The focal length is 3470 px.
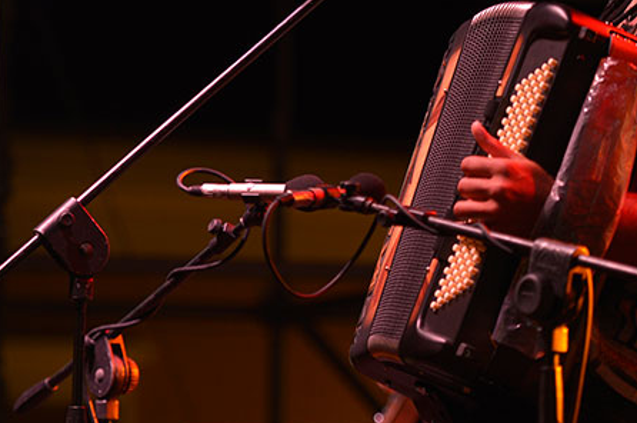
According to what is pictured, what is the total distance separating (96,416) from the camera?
4.80 meters

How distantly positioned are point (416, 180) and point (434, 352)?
449mm

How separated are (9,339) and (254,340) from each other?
169 centimetres

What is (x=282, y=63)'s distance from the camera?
13.0 metres

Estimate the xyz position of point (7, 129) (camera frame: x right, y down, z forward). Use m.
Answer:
(-0.82, -0.22, 9.15)

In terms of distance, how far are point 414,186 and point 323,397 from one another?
451 inches

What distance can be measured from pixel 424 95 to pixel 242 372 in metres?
1.90

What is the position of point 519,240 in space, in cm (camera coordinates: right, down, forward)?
(23, 3, 401)

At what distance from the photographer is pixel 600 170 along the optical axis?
4.21 metres

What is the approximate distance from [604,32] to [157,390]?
11.3m

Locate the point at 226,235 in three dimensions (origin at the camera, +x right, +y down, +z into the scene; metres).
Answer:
(-0.12, 0.03, 4.67)

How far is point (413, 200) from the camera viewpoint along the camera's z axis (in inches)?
181

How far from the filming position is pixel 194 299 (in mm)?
15677

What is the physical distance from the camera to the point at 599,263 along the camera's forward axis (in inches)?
153

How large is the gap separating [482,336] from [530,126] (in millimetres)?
301

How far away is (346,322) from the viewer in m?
14.3

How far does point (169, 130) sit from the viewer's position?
16.1 ft

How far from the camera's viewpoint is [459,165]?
14.7ft
